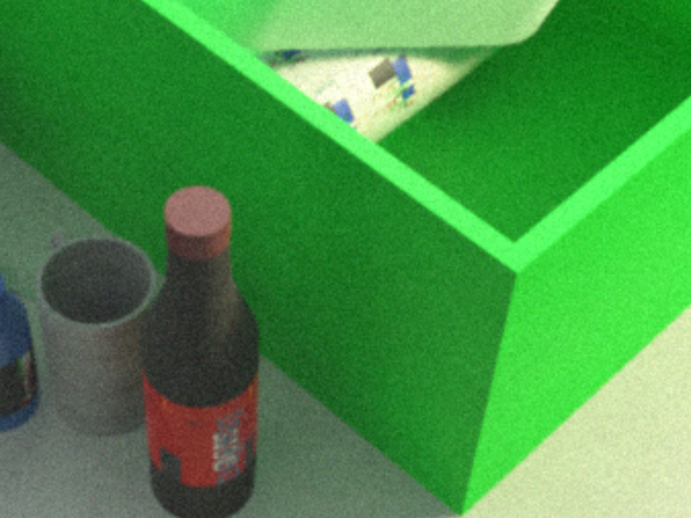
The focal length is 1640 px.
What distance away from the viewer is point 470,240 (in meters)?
0.77

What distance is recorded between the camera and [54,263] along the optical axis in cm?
90.0

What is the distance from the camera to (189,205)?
75.6cm

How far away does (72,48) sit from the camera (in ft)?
3.09
